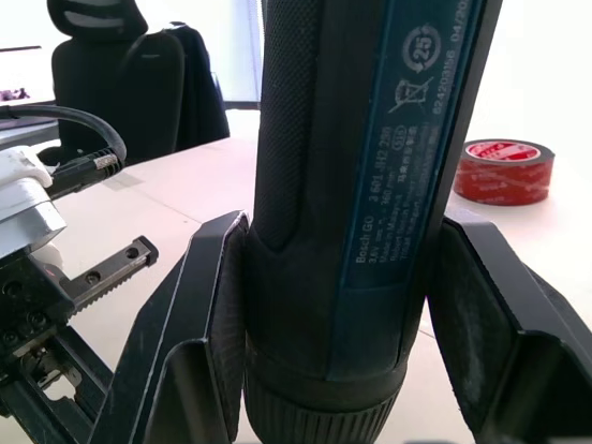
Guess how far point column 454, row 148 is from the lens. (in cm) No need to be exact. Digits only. 7
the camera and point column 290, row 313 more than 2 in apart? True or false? True.
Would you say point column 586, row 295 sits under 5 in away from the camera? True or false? False.
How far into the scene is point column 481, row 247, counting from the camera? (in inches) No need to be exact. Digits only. 3
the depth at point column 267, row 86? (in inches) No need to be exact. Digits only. 3
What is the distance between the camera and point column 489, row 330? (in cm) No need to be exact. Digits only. 6
